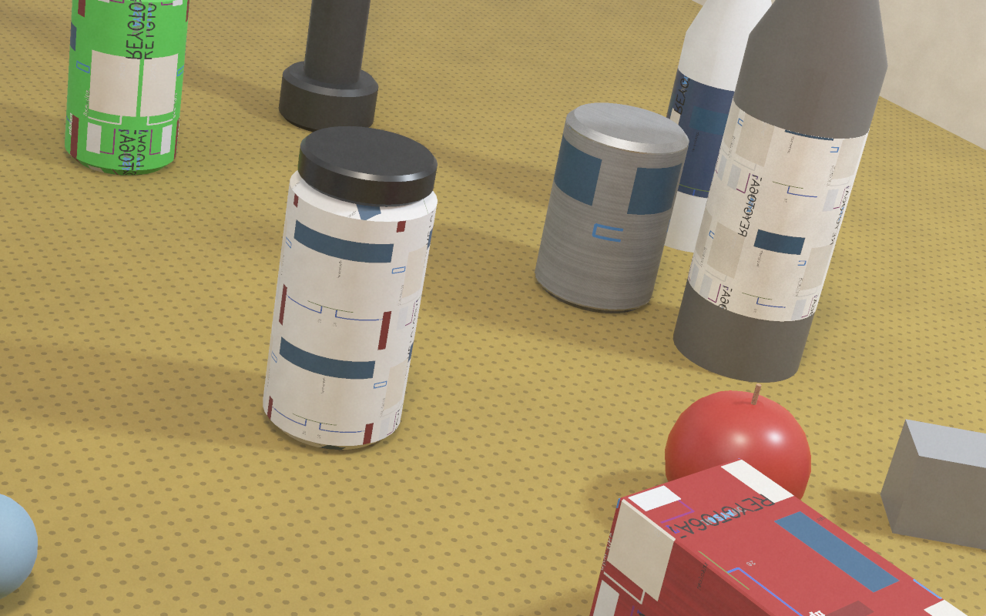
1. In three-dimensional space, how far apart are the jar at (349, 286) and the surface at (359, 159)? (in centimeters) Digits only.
5.7
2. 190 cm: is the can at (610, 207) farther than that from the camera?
No.
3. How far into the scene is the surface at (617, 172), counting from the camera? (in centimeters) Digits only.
87.9
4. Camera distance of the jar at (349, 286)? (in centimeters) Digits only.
69.0
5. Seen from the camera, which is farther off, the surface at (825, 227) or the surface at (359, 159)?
surface at (825, 227)
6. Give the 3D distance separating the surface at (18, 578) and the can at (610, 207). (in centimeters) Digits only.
42.6
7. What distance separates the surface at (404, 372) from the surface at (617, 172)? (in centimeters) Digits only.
21.4
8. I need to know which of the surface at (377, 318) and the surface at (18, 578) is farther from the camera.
surface at (377, 318)
